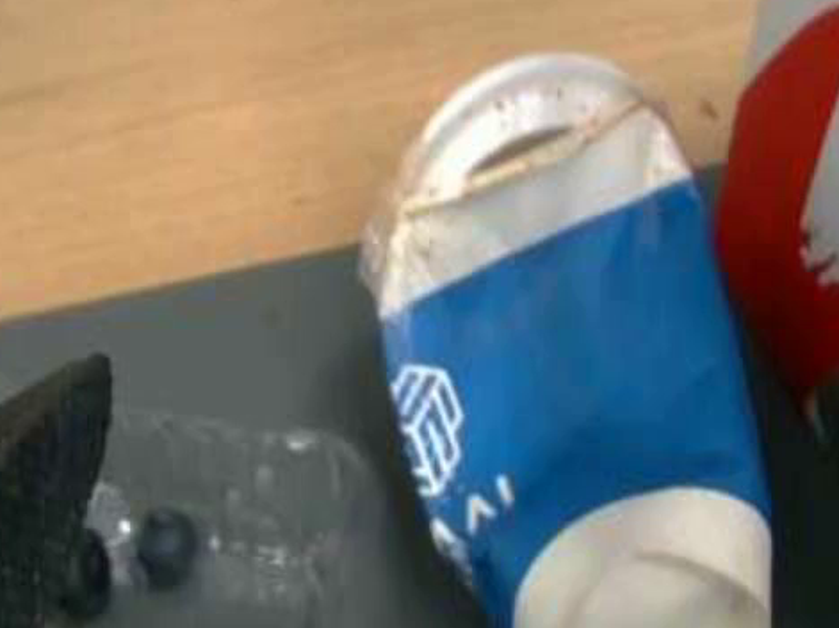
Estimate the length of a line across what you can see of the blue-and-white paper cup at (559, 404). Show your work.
True size ≈ 8.6 cm
Edges: (402, 445), (742, 358)
Size in pixels = √((742 - 402)² + (445 - 358)²) = 351 px
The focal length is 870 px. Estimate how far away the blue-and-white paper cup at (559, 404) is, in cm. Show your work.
Depth = focal length × true size / size in pixels = 870 × 8.6 / 351 = 21.3 cm
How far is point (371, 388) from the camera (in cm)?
28.9
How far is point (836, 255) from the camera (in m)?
0.227
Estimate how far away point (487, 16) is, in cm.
43.9
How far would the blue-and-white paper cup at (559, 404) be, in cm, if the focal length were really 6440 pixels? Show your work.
Depth = focal length × true size / size in pixels = 6440 × 8.6 / 351 = 157.8 cm
